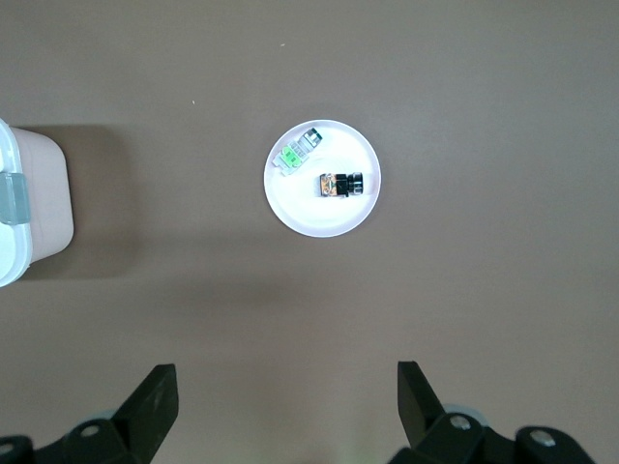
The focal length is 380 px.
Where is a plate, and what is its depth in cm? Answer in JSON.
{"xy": [344, 152], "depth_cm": 59.7}
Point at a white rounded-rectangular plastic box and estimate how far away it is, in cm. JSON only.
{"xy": [35, 197], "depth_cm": 51.6}
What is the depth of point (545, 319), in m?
0.630
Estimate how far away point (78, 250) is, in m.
0.636
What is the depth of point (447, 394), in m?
0.653
